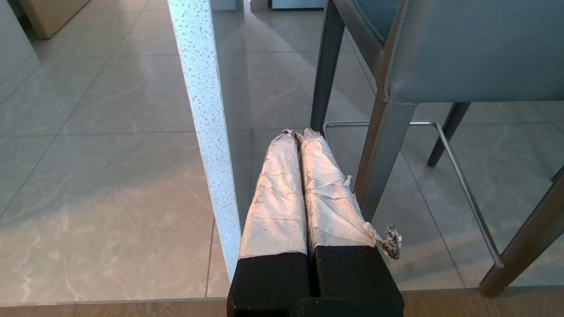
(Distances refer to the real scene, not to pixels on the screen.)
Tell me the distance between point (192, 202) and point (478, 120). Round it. 1.1 meters
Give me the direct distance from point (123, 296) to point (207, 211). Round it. 0.3 meters
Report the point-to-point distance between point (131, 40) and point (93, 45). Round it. 0.2 meters
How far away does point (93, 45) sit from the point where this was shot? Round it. 1.7 meters
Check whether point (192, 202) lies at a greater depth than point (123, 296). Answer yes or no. Yes
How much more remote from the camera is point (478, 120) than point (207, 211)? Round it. 0.3 meters
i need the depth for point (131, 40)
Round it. 1.7 meters
